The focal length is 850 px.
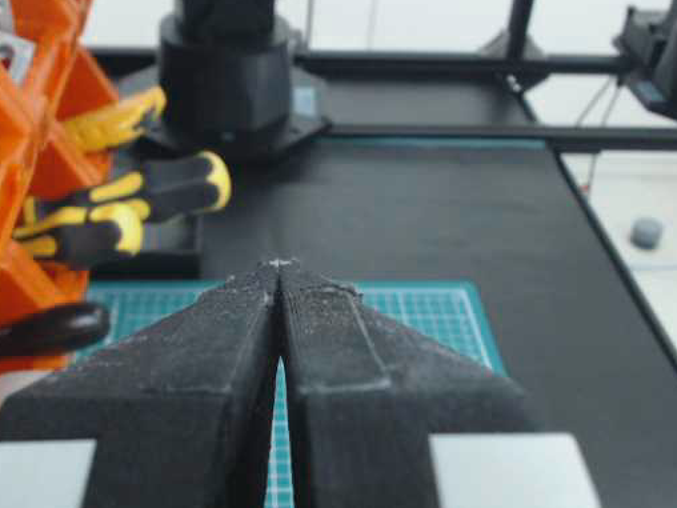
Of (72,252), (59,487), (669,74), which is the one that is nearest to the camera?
(59,487)

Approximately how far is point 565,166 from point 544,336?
24.8 cm

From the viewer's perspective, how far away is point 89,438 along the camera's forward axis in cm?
7.4

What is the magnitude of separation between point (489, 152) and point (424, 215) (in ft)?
0.431

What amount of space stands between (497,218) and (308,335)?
625 millimetres

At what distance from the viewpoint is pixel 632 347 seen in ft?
1.973

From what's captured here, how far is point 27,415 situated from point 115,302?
528 mm

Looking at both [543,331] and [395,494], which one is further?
[543,331]

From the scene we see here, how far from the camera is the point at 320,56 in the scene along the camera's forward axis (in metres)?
0.900

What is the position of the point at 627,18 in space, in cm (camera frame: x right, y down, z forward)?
(32.7, -26.7, 97.3)

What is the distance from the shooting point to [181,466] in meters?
0.071

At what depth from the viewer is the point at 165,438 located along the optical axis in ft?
0.243

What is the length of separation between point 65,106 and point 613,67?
670 mm

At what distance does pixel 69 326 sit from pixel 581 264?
1.502ft

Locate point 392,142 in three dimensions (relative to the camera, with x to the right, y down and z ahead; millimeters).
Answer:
(50, -105, 796)

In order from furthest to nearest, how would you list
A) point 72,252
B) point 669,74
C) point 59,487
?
point 669,74
point 72,252
point 59,487

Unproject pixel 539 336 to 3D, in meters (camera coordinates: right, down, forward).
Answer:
(0.140, 0.058, 0.601)

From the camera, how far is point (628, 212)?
209.3 centimetres

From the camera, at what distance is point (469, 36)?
1957 mm

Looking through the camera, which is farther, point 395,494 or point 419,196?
point 419,196

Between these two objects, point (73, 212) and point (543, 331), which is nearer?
point (73, 212)

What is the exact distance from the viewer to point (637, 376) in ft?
1.899

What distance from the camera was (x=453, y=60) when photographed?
36.37 inches
